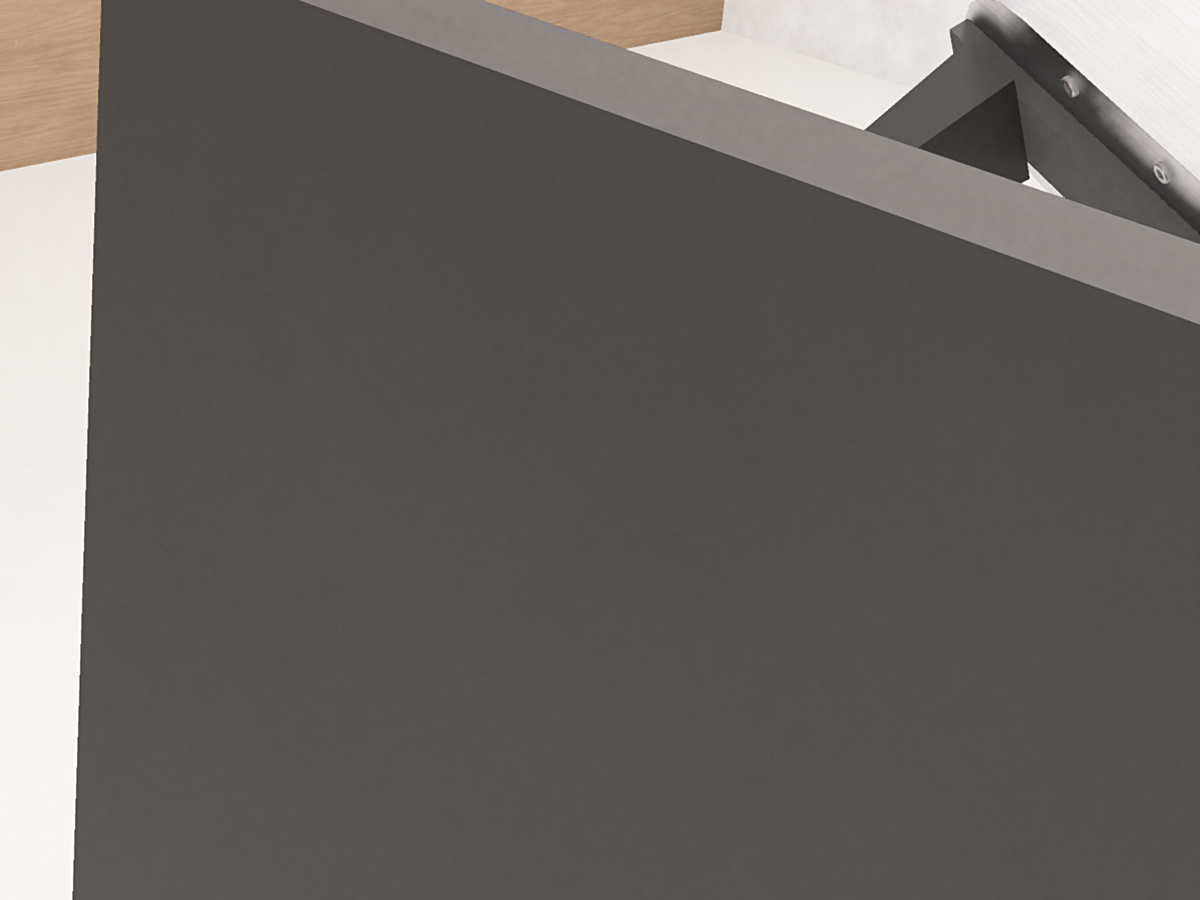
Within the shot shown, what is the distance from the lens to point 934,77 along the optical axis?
2.176 feet

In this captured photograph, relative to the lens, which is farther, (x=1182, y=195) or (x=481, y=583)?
(x=1182, y=195)

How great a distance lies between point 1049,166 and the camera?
2.183 ft

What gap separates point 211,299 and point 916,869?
116mm

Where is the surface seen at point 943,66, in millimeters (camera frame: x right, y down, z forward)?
(78, -87, 664)

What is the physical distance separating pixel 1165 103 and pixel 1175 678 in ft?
1.248

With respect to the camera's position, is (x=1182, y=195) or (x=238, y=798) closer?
(x=238, y=798)

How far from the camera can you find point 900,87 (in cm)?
434.0

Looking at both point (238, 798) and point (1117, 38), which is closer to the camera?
point (238, 798)

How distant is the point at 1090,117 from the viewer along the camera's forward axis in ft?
2.113

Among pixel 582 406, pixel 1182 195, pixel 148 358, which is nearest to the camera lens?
pixel 582 406

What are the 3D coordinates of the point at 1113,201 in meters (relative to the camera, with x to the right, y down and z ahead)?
(0.113, -0.055, 0.642)

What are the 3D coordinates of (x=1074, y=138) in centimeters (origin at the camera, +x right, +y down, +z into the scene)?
(10.6, -6.9, 64.8)

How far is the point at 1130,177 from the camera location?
2.091 feet

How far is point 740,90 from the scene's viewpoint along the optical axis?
12.19 inches

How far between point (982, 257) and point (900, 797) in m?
0.057

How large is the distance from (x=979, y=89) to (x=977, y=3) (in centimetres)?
2.4

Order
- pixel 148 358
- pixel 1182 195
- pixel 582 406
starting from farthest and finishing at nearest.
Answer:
1. pixel 1182 195
2. pixel 148 358
3. pixel 582 406

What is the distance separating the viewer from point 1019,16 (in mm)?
650

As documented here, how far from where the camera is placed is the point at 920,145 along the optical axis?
0.654 metres

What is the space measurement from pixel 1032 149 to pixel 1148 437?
0.419 m

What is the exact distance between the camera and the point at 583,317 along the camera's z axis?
1.004 ft

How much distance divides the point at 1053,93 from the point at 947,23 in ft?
12.083
